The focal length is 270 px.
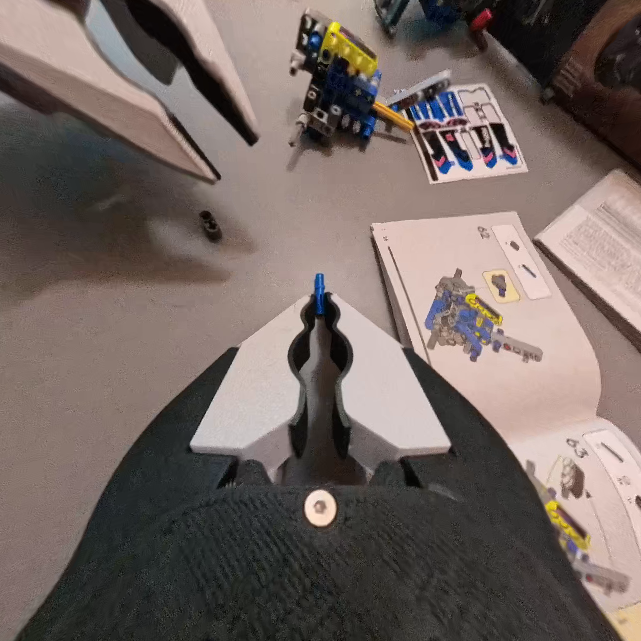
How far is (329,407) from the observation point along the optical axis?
0.464 ft

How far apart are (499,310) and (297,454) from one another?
0.443 ft

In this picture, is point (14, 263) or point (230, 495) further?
point (14, 263)

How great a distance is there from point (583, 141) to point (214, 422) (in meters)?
0.32

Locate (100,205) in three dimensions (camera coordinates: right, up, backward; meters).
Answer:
(-0.128, 0.067, -0.157)

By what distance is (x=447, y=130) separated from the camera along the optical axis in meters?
0.20

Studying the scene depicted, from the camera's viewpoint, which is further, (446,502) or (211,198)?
(211,198)

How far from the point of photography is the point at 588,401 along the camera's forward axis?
0.494 ft

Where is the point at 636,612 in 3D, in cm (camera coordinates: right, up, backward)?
(14.3, -13.2, -12.2)

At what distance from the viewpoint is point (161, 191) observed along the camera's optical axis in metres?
0.16

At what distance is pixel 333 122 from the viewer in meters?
0.17

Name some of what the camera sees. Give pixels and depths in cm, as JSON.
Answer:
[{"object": "open instruction booklet", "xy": [485, 294], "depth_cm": 15.7}, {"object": "small black connector", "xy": [211, 225], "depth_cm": 15.5}, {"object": "sticker sheet", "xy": [468, 135], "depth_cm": 19.9}, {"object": "small blue pin", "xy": [319, 286], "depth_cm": 15.1}]

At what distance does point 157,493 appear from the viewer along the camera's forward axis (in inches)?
2.17

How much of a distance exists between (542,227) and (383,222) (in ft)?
0.37

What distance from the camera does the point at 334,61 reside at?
15.4 cm

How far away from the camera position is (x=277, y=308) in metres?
0.15
